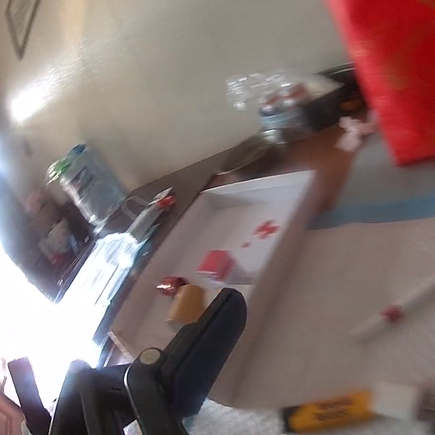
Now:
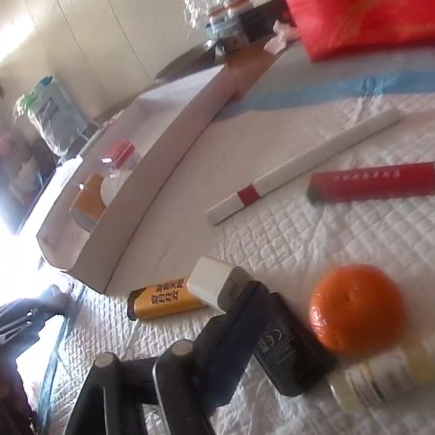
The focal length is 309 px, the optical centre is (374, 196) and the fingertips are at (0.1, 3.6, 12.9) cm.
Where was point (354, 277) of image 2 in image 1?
out of view
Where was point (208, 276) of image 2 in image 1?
[392, 396]
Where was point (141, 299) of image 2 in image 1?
[300, 416]
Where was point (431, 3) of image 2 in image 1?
out of view
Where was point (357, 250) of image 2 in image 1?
out of view
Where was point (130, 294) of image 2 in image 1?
[282, 410]
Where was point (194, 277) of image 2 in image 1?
[378, 397]
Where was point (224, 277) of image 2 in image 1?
[410, 395]
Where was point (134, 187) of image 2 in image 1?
[255, 307]
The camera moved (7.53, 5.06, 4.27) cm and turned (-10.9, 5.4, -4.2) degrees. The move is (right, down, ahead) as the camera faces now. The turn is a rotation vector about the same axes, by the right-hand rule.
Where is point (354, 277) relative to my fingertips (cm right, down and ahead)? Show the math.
Match in image 1: out of view, so can't triangulate
Depth by eye ≈ 12.0 cm
Right of the camera = (x - centre x) * depth / focal length = (354 - 374) * 12.0 / 309 = -0.8 cm
Down from the camera = (y - centre y) * depth / focal length = (277 - 196) * 12.0 / 309 = 3.1 cm
Offset = (right, down, depth) - fingertips = (-0.8, 3.1, 12.0) - (0.1, 3.6, 12.9) = (-0.9, -0.5, -0.9) cm
Between the fingers? yes
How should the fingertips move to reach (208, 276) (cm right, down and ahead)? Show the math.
Match in image 1: (392, 396)
Lens distortion: too large to triangulate
Depth by eye ≈ 14.0 cm
Right of the camera ≈ -8.6 cm
Down from the camera ≈ 4.1 cm
Offset = (right, down, depth) - fingertips = (-8.6, 4.1, 14.0) - (0.1, 3.6, 12.9) = (-8.7, 0.5, 1.1) cm
Between the fingers? no
